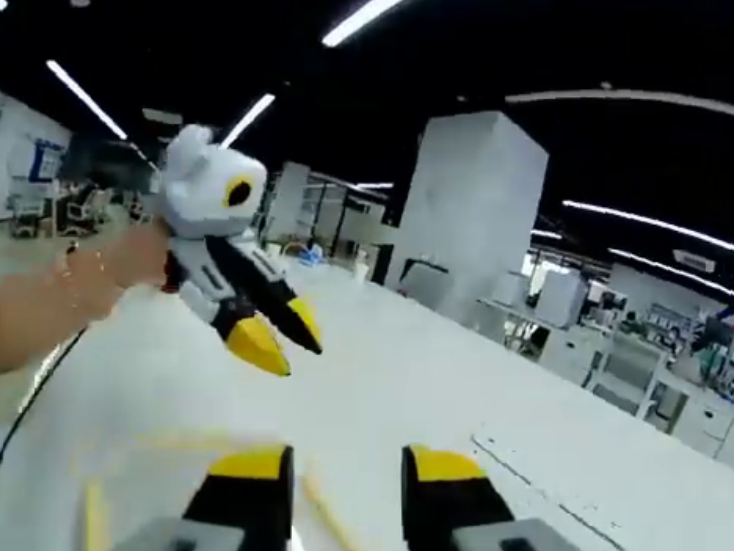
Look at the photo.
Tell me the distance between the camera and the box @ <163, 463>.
0.22 metres
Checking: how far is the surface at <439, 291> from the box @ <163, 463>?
2.14 metres
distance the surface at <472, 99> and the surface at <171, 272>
3.56 metres
